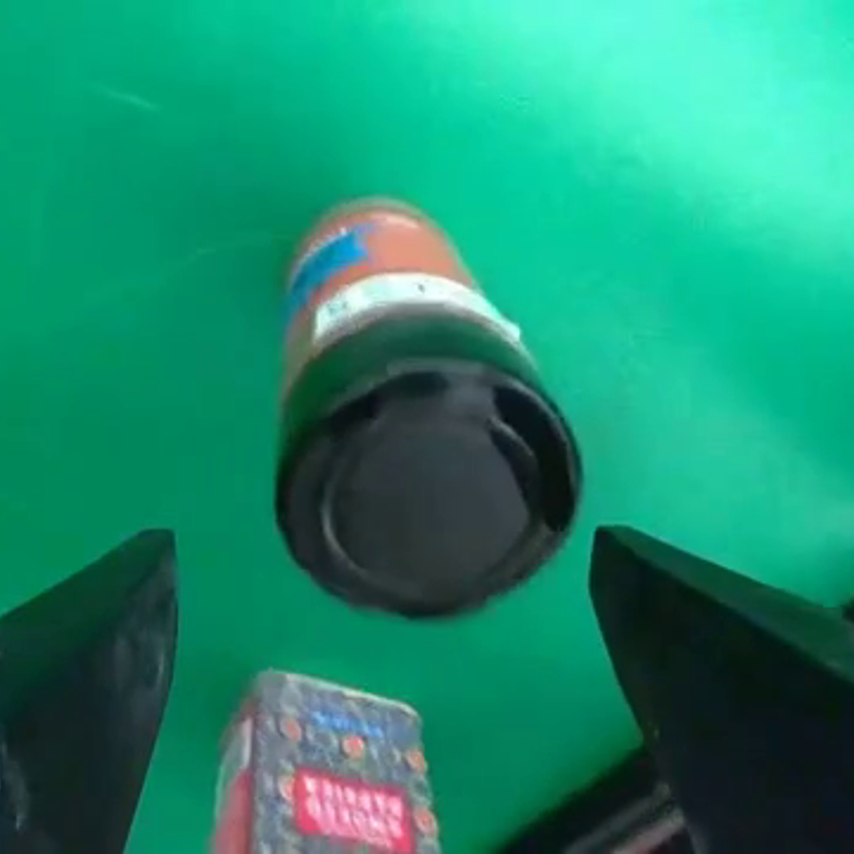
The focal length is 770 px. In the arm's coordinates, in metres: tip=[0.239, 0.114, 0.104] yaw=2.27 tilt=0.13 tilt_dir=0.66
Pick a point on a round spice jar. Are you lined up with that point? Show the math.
Round spice jar: pixel (428, 451)
Going straight down, the gripper lands at: (392, 560)
Gap right in the image ≈ 0.004 m
Gap up in the image ≈ 0.017 m
Image right, in the arm's axes = (cos(yaw), sin(yaw)) = (cos(2.27), sin(2.27)) = (-0.644, 0.765)
Image up, in the arm's axes = (-sin(yaw), cos(yaw)) = (-0.765, -0.644)
Move = gap right × image right + gap up × image up = 0.004 × (-0.644, 0.765) + 0.017 × (-0.765, -0.644) = (-0.016, -0.008) m
New position = tip + move = (0.239, 0.114) + (-0.016, -0.008) = (0.223, 0.106) m
Distance to move = √((-0.016)² + (-0.008)²) = 0.018 m
Lined up (within 0.02 m)? 0.018 < 0.02, so yes
